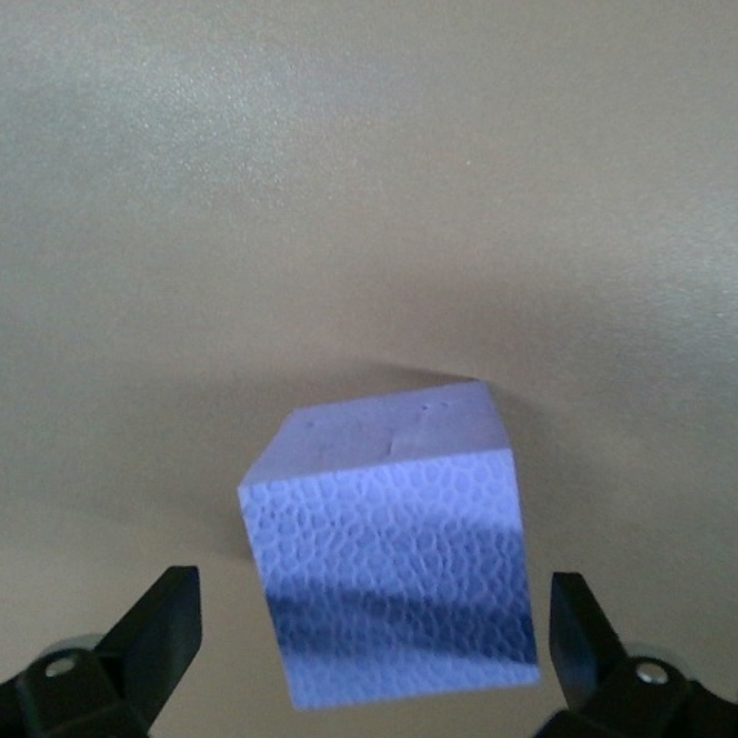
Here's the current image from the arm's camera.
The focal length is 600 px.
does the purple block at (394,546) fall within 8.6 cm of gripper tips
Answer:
Yes
